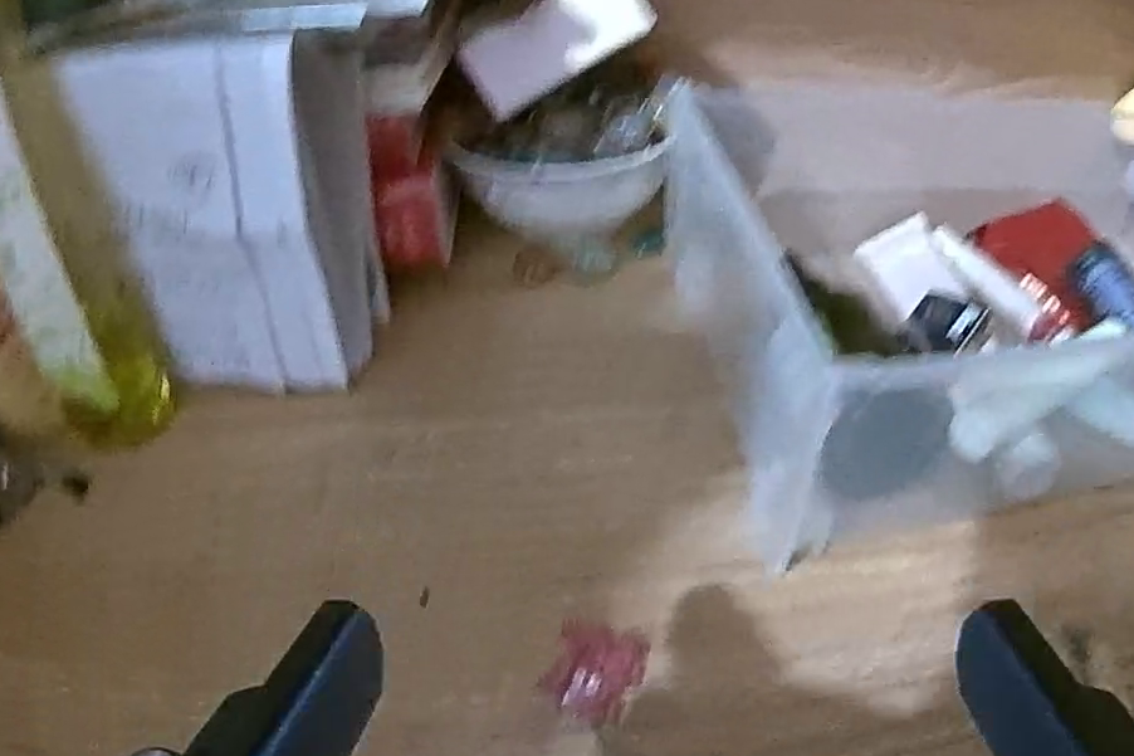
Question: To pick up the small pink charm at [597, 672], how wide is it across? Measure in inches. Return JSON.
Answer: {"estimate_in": 0.9}

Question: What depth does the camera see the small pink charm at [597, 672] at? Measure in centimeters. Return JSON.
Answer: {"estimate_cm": 19.3}

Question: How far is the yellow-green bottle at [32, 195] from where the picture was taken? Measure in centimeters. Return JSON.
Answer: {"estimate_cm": 16.9}

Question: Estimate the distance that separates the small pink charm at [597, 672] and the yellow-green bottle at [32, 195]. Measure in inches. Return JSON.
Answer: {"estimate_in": 8.7}

